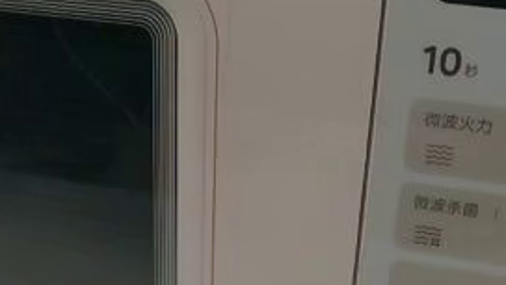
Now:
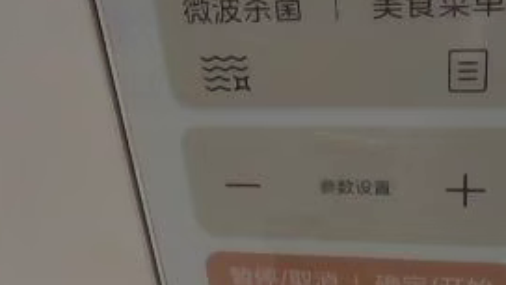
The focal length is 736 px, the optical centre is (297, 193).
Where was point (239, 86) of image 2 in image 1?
[433, 243]
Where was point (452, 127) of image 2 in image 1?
out of view
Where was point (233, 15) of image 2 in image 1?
[440, 208]
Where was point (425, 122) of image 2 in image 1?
out of view
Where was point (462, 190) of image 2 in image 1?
out of view
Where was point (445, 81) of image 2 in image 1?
out of view
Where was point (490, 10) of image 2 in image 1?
out of view
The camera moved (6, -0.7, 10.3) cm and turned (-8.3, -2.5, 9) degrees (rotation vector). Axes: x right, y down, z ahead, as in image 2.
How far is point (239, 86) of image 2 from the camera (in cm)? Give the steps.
Match in image 1: (433, 243)
Lens distortion: small
With the camera's turn undone = (433, 243) rotated by (8.3, 2.5, -9) degrees = (465, 112)
Disparity in x = 465 - 239 = 226 px
Pixels from centre = 465 - 297 = 168 px
Depth = (focal length * move right - pixels from centre * move ahead) / disparity = (736 * 6 - 168 * 10.3) / 226 = (4416 - 1730.4) / 226 = 2685.6 / 226 = 11.9 cm
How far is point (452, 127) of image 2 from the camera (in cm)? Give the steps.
Match in image 1: out of view, so can't triangulate
Depth by eye: about 11.7 cm
